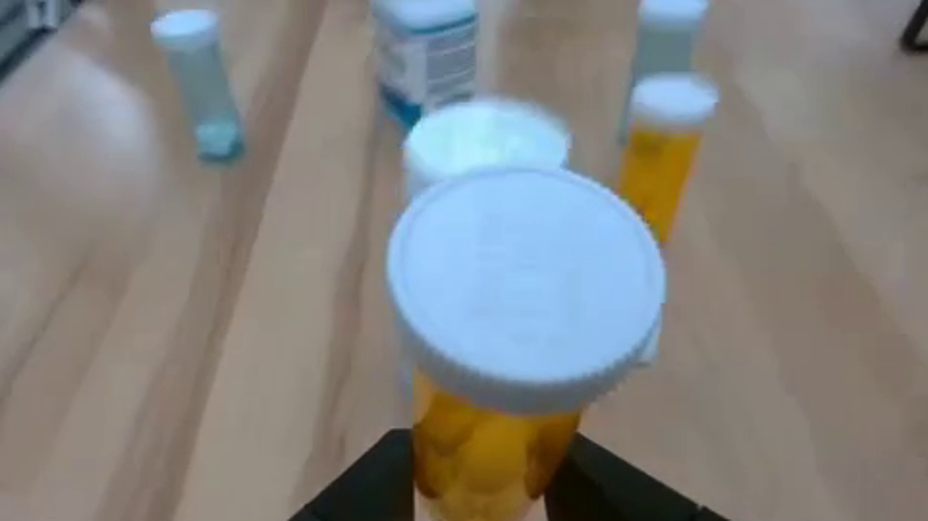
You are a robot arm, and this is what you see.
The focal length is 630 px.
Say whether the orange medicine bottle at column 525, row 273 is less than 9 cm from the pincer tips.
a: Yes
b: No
a: Yes
